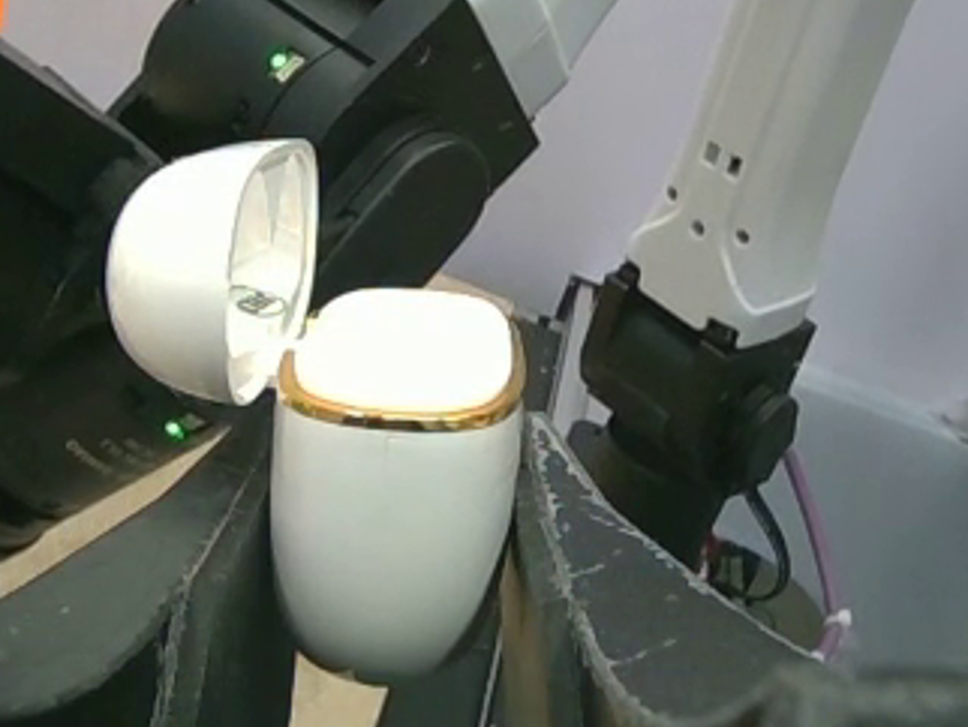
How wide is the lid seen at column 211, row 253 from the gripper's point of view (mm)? 23 mm
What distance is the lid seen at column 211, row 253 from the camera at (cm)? Roughly 11.6 cm.
